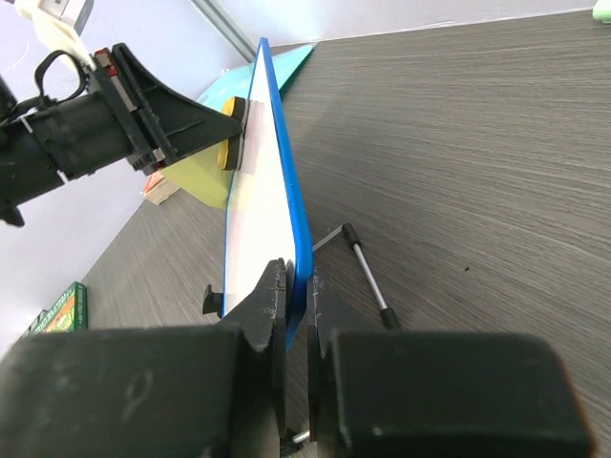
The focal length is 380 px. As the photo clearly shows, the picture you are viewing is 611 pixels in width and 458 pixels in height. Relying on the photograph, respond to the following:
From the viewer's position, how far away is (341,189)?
381 millimetres

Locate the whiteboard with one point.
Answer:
[250,219]

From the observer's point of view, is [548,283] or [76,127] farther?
[76,127]

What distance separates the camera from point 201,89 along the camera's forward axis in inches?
31.92

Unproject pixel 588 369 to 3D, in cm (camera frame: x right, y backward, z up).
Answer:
(14.1, -18.5, -7.1)

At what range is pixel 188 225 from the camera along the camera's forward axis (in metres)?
0.565

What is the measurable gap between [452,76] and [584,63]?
0.111 metres

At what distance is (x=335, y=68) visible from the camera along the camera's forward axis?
52.9cm

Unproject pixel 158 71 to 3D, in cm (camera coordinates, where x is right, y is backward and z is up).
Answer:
(-30.3, -75.6, 32.1)

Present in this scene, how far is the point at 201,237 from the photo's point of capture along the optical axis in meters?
0.518

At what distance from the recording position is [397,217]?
12.41 inches

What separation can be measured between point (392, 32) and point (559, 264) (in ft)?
1.249

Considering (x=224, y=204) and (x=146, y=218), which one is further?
(x=146, y=218)

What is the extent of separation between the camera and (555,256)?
22.2 cm

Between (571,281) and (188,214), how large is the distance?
1.662 ft

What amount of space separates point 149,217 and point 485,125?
23.02 inches

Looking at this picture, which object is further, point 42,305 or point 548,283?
point 42,305

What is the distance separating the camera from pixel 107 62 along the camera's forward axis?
10.96 inches
